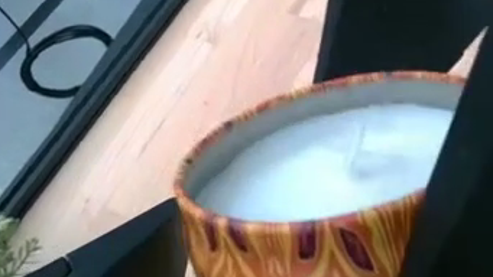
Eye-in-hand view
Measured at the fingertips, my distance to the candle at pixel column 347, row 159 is 2.2 cm.
